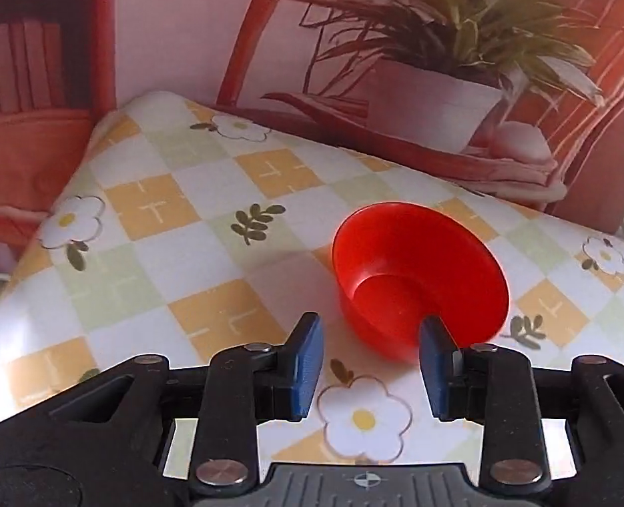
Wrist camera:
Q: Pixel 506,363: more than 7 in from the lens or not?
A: No
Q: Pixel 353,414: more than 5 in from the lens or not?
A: Yes
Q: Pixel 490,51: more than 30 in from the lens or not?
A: No
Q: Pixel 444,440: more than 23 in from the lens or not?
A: No
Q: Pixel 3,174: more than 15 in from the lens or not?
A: Yes
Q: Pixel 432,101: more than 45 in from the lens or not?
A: No
